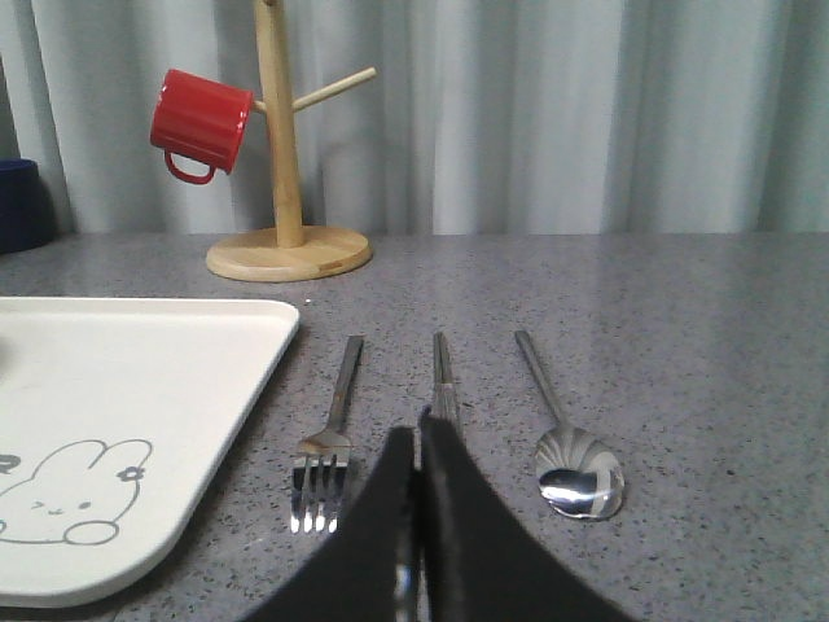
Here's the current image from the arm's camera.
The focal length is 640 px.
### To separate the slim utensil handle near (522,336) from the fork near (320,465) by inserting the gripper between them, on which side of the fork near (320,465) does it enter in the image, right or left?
Right

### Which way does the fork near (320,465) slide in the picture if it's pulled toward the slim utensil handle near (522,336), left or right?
Right

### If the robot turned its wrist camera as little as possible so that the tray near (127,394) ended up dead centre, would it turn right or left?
Left

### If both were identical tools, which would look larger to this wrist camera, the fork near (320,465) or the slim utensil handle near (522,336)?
The fork

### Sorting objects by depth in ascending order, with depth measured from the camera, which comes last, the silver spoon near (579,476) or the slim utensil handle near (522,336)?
The slim utensil handle

